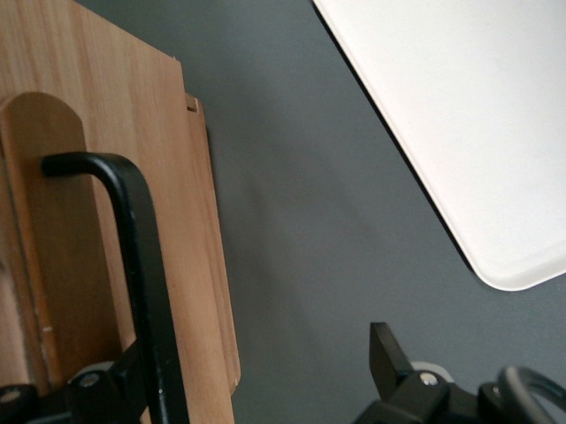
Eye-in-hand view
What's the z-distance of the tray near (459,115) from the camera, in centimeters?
32.5 centimeters.
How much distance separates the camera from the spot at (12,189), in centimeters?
10.6 centimeters.
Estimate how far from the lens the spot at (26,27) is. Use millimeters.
125 millimeters.
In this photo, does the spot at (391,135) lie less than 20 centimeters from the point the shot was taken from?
No.
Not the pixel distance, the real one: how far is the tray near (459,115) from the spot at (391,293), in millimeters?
193 millimeters.
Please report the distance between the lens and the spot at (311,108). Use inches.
14.1 inches.
